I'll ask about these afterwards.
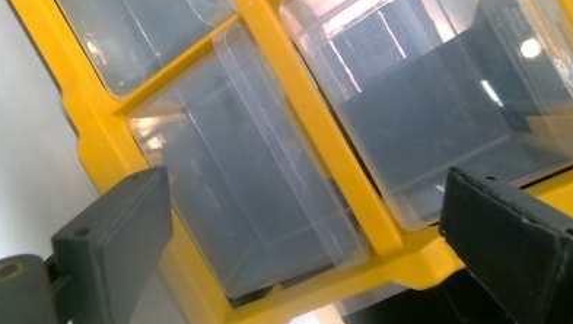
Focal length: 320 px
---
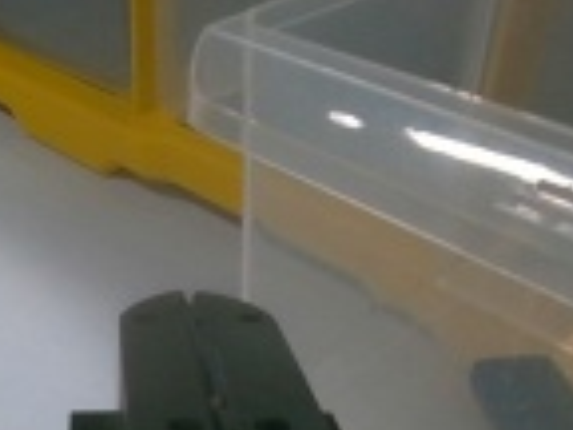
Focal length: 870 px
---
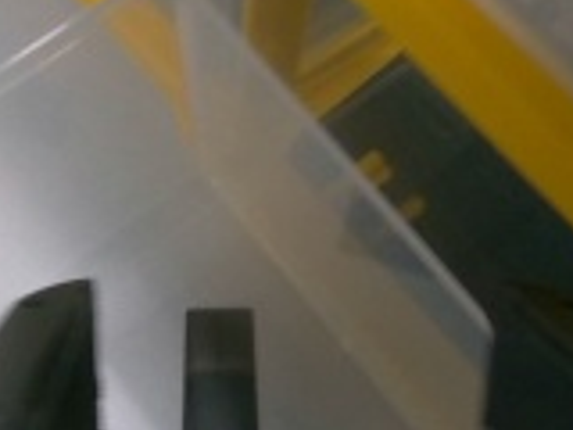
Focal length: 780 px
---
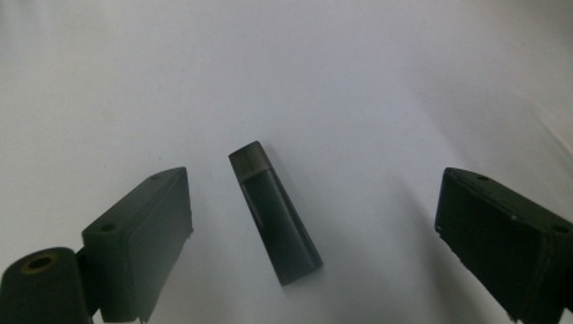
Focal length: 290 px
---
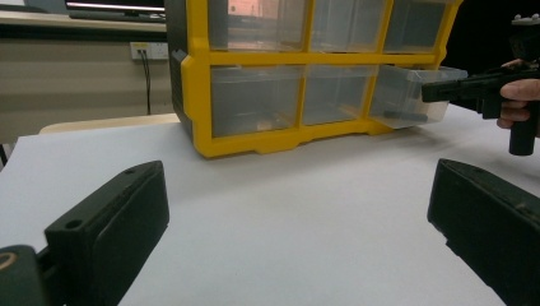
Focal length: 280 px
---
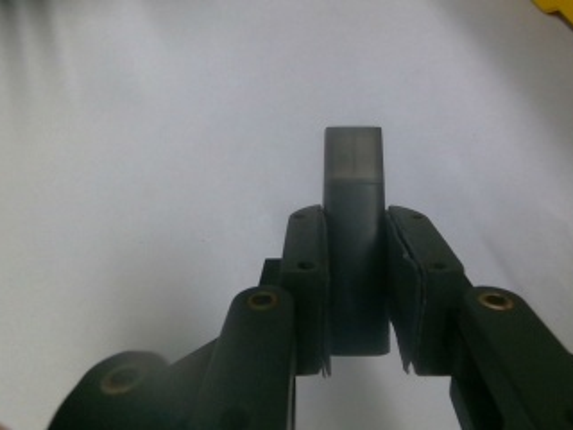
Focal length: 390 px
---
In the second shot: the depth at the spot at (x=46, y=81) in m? 0.315 meters
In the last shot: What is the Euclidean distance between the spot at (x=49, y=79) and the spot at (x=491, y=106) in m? 0.272 meters
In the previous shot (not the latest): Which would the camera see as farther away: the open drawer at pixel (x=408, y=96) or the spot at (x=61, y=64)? the spot at (x=61, y=64)
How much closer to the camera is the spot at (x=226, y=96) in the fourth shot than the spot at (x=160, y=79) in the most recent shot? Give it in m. 0.097 meters
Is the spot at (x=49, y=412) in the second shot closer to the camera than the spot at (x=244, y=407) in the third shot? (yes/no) no
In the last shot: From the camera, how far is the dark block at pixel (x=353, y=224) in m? 0.090 meters
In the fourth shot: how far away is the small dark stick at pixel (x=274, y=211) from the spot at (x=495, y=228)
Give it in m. 0.075 meters
